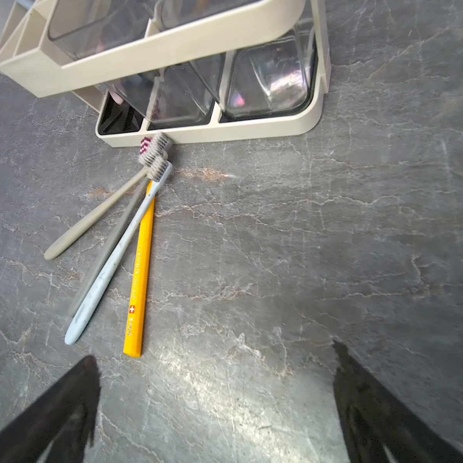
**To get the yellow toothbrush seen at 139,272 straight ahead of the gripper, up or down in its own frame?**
down

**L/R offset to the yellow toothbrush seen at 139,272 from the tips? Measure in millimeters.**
65 millimeters to the left

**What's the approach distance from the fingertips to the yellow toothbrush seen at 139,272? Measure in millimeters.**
approximately 117 millimeters

